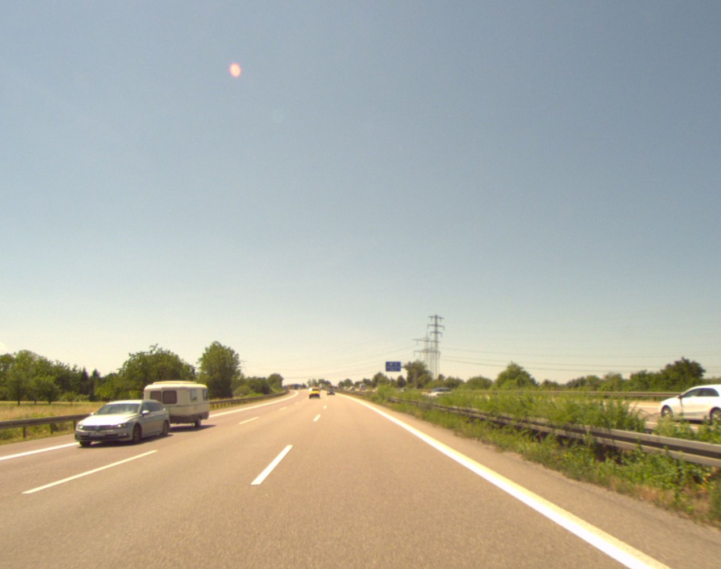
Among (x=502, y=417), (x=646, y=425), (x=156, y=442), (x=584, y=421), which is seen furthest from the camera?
(x=156, y=442)

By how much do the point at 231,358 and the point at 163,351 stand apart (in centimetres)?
984

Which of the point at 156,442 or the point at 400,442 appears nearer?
the point at 400,442

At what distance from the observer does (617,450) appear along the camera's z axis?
872cm

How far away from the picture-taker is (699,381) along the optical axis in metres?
38.6

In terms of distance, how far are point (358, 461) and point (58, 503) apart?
5923mm

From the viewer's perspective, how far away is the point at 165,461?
11994 millimetres

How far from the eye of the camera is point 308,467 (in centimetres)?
1038

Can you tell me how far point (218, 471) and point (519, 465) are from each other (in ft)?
20.5

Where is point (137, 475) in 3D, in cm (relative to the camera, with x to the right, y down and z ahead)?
(-459, 388, 993)

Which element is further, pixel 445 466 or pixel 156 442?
pixel 156 442

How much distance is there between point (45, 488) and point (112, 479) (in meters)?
1.21

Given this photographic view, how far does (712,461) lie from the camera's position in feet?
21.2

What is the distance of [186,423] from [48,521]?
15.7 metres

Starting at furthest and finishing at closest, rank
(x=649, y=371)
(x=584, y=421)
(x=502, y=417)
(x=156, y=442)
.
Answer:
1. (x=649, y=371)
2. (x=156, y=442)
3. (x=502, y=417)
4. (x=584, y=421)

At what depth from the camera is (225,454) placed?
520 inches

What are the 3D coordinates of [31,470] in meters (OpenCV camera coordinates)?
(-7.71, 4.29, 11.27)

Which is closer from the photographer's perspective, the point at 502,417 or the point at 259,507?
the point at 259,507

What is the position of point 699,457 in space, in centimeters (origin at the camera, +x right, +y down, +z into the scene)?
(455, 232, 672)

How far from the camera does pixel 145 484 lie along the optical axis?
890 centimetres

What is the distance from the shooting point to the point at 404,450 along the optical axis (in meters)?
12.9

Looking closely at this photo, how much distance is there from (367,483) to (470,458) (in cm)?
359

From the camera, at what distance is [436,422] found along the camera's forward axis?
822 inches
